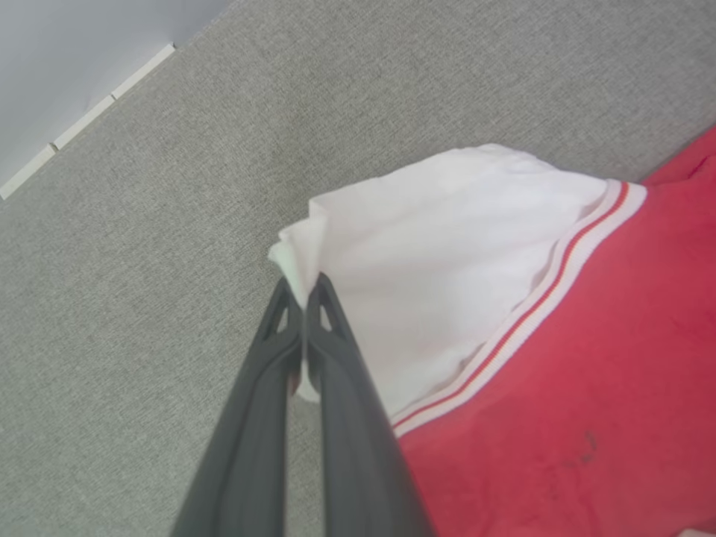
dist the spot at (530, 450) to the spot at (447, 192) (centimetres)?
about 12.2 cm
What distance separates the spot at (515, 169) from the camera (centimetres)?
about 16.6 cm
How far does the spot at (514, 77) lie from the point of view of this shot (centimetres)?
about 17.6 cm
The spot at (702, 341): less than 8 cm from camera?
no
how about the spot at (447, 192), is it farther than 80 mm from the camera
yes
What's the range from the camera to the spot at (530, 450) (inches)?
about 6.7 in
